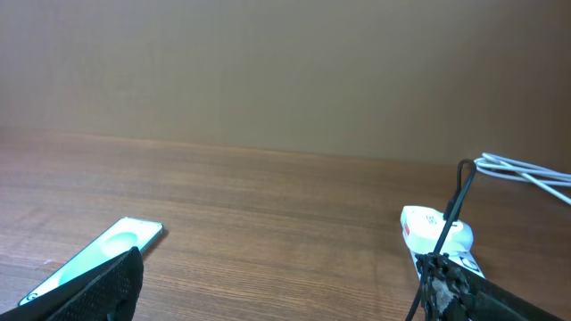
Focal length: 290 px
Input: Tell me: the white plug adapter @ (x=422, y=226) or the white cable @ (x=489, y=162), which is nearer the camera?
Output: The white plug adapter
